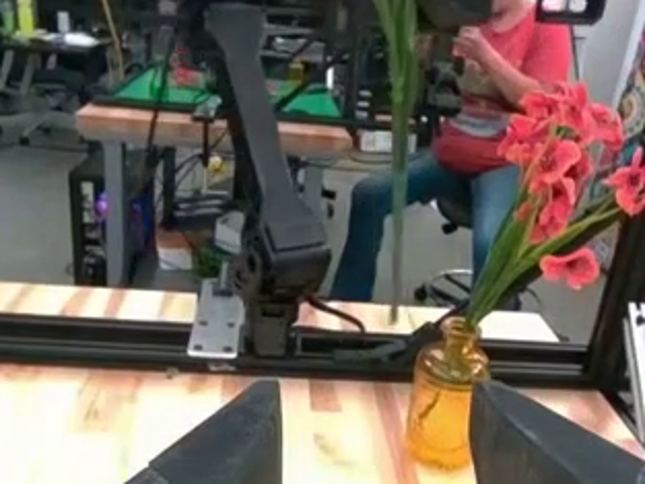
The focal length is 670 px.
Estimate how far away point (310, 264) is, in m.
0.642
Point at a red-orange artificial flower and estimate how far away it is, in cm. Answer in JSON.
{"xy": [571, 268], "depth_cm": 44.7}
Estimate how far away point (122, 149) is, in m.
1.922
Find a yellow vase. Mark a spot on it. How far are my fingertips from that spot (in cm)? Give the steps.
Where the fingertips would meet: at (378, 415), depth ≈ 11.0 cm
Yellow vase: at (454, 361), depth ≈ 55.6 cm
Forward = object depth - fingertip depth = 55.6 - 11.0 = 44.6 cm
Right of the fingertips ≈ 10.5 cm
Down from the fingertips ≈ 3.3 cm
Straight-line distance = √(forward² + right² + down²) = √(44.6² + 10.5² + 3.3²) = 45.9 cm
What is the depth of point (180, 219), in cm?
256.1
